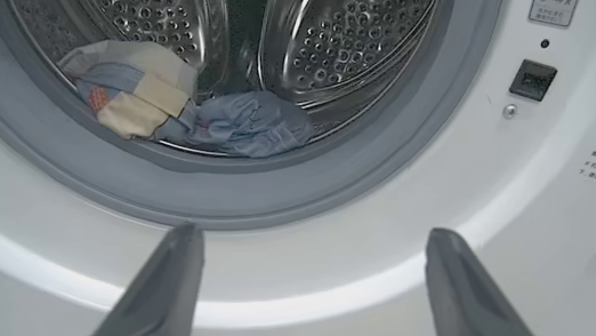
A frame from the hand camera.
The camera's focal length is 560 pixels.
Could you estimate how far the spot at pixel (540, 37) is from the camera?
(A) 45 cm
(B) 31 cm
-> (B)
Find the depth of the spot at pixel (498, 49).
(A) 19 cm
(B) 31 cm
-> (B)
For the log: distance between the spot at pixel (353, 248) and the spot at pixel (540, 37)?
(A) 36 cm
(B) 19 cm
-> (B)
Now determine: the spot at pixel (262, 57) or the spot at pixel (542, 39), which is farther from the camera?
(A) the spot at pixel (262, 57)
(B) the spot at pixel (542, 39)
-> (A)
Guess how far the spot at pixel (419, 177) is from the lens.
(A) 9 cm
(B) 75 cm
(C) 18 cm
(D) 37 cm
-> (D)
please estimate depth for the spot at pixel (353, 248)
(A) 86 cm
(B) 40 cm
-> (B)
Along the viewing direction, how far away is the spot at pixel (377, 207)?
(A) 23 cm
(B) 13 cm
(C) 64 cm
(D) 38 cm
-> (D)
